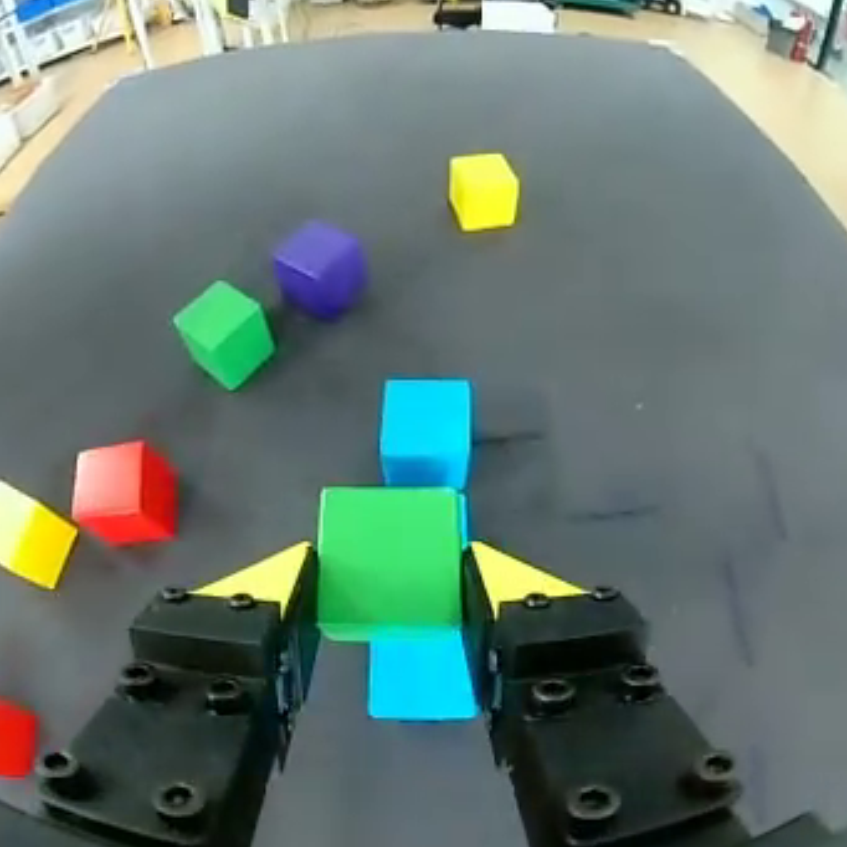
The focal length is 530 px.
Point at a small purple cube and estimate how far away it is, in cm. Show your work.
Location: (319, 259)
Opposite edges: (289, 237), (354, 302)
Size in pixels = √((354 − 289)² + (302 − 237)²) = 92 px
True size ≈ 4.4 cm
Depth = focal length × true size / size in pixels = 530 × 4.4 / 92 = 25.3 cm
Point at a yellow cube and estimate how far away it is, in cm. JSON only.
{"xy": [21, 532], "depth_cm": 15.1}
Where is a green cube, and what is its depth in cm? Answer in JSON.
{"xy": [224, 329], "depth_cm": 20.8}
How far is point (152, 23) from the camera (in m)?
3.116
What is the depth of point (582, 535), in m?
0.180
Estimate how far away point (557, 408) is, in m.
0.214
